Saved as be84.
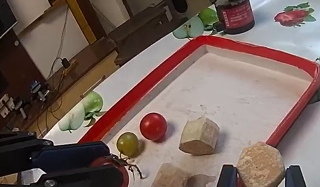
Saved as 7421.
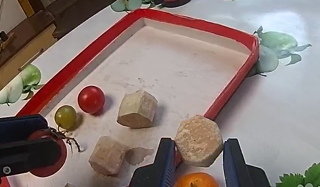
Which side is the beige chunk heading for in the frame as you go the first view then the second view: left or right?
Left.
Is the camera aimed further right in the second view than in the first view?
Yes.
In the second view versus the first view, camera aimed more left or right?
Right.
